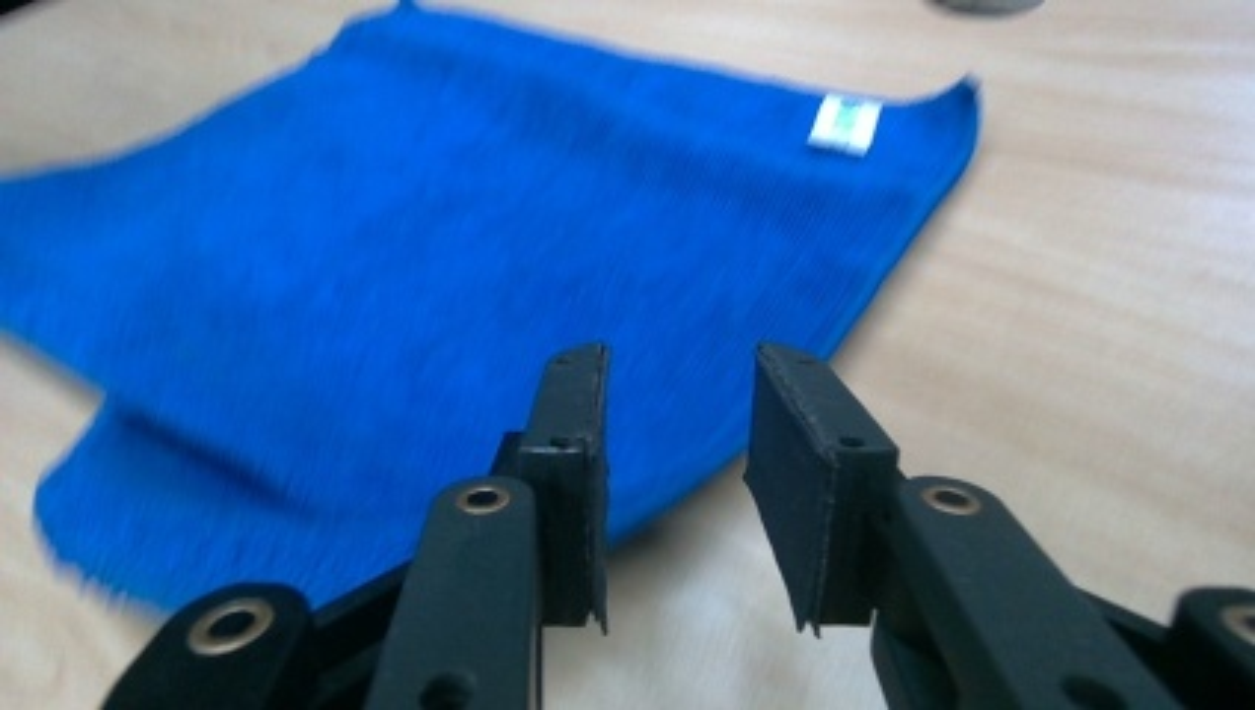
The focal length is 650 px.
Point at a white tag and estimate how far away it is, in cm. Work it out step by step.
Pixel: (842, 131)
Edges: (816, 118), (874, 130)
Span in pixels = √((874 - 816)² + (130 - 118)²) = 59 px
Actual span ≈ 2.1 cm
Distance = focal length × actual span / span in pixels = 650 × 2.1 / 59 = 23.1 cm
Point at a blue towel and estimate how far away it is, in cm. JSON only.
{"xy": [489, 196], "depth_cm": 22.7}
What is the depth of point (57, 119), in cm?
31.2
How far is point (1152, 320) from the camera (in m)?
0.164
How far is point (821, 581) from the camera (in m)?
0.075
